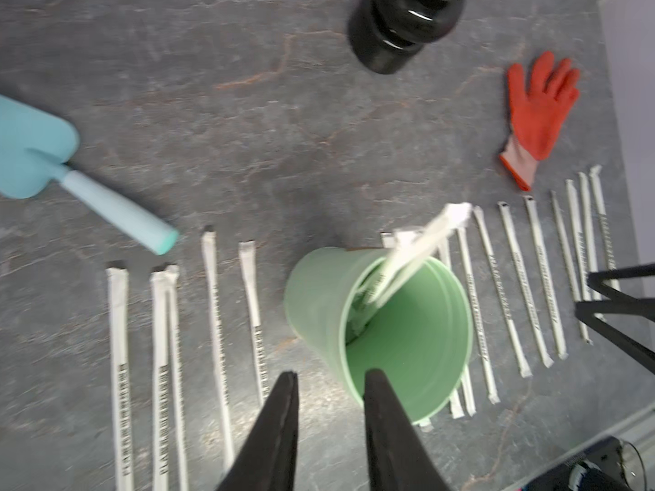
Prompt: Aligning with the teal trowel. Lateral correction? Vertical correction?
[A] right by 0.263 m, up by 0.022 m [B] right by 0.263 m, down by 0.022 m [C] left by 0.263 m, down by 0.022 m [D] left by 0.263 m, up by 0.022 m
Response: D

Prompt: Distance between end-effector fingertips and the white straw at x=117, y=276?
[A] 0.266 m [B] 0.487 m
Response: A

Prompt: How far is the light-blue tool handle beyond where the jaws currently end, along the gripper axis?
[A] 0.270 m [B] 0.419 m [C] 0.174 m
Response: C

